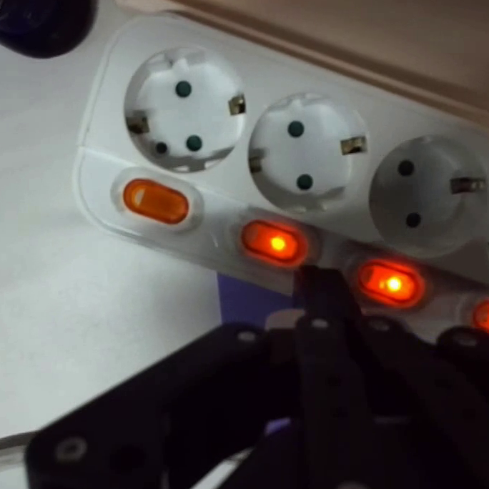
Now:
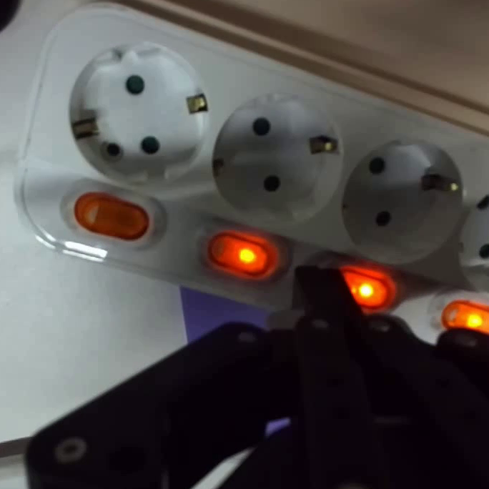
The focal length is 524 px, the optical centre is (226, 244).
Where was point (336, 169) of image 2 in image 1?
[364, 166]
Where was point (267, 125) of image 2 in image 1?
[301, 128]
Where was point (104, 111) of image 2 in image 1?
[155, 112]
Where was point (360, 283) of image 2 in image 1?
[388, 277]
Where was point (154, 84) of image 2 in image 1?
[200, 88]
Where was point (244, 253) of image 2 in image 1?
[275, 241]
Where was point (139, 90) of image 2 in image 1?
[187, 94]
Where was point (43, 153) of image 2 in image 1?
[99, 142]
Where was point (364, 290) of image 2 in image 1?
[392, 284]
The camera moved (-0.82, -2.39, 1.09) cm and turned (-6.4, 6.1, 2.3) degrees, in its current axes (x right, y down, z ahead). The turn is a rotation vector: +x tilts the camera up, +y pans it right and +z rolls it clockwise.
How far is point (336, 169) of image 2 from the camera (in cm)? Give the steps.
Same point in image 1: (364, 166)
Lens distortion: small
Without the rotation = (364, 166) rotated by (6.4, -6.1, -2.3) degrees = (304, 103)
Parallax in y = 103 - 169 = -66 px
Pixels from centre = 103 - 244 = -141 px
Depth = (focal length * move down - pixels from centre * move ahead) / parallax = (524 * (-2.39) - (-141) * 1.09) / (-66) = (-1252.36 - (-153.69)) / (-66) = -1098.67 / (-66) = 16.6 cm
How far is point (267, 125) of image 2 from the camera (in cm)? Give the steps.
Same point in image 1: (301, 128)
Lens distortion: small
Without the rotation = (301, 128) rotated by (6.4, -6.1, -2.3) degrees = (240, 64)
Parallax in y = 64 - 125 = -61 px
Pixels from centre = 64 - 244 = -180 px
Depth = (focal length * move down - pixels from centre * move ahead) / parallax = (524 * (-2.39) - (-180) * 1.09) / (-61) = (-1252.36 - (-196.2)) / (-61) = -1056.16 / (-61) = 17.3 cm
